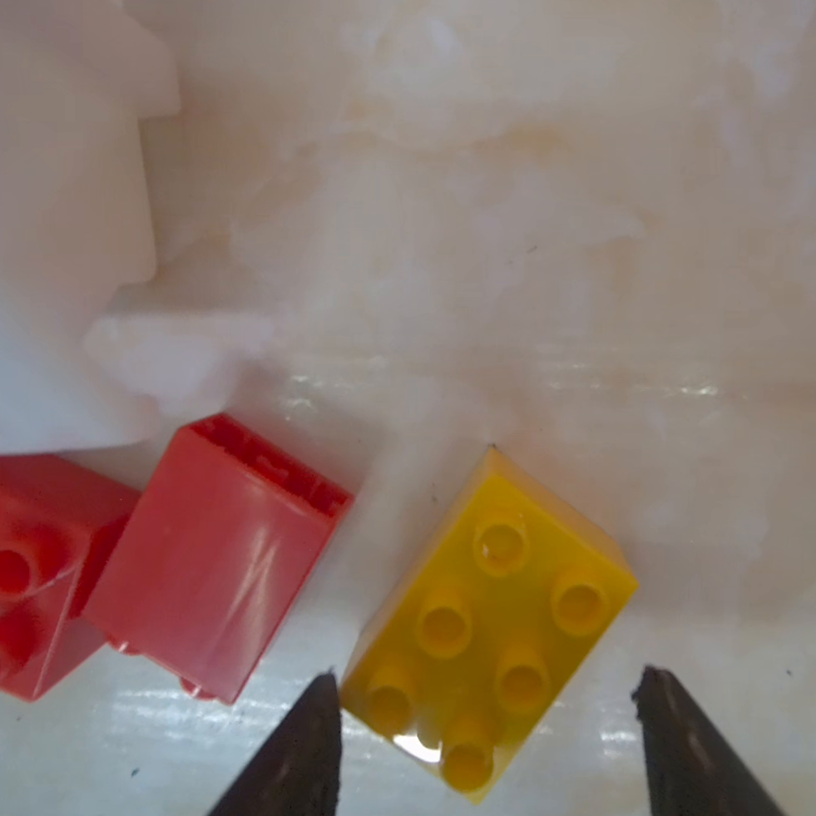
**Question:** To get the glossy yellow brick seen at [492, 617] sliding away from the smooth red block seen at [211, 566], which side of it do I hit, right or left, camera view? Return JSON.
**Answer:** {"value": "left"}

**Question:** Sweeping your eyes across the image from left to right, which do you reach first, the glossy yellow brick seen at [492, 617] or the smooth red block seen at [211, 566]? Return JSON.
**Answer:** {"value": "the smooth red block"}

